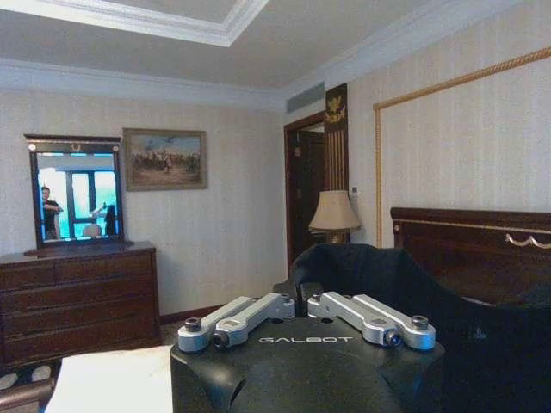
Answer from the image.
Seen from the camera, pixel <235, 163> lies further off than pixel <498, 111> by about 192 cm.
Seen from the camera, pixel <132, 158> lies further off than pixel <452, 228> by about 119 cm.
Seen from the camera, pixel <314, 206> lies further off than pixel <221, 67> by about 57 cm.
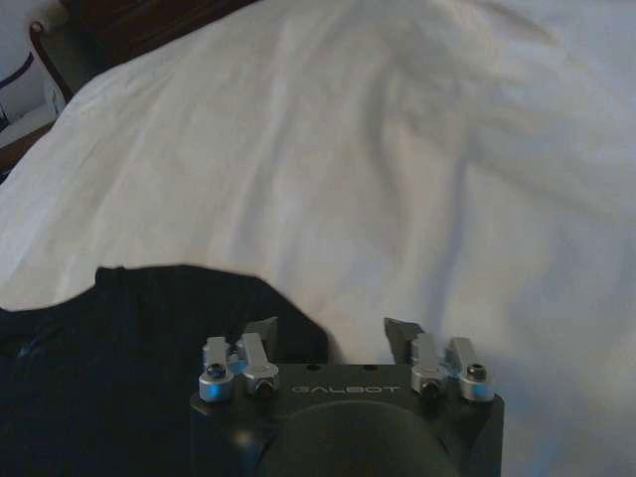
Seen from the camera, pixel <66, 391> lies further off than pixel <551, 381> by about 13 cm.
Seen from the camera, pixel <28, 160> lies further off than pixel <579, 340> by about 76 cm.
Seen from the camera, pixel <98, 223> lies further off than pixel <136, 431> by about 25 cm.
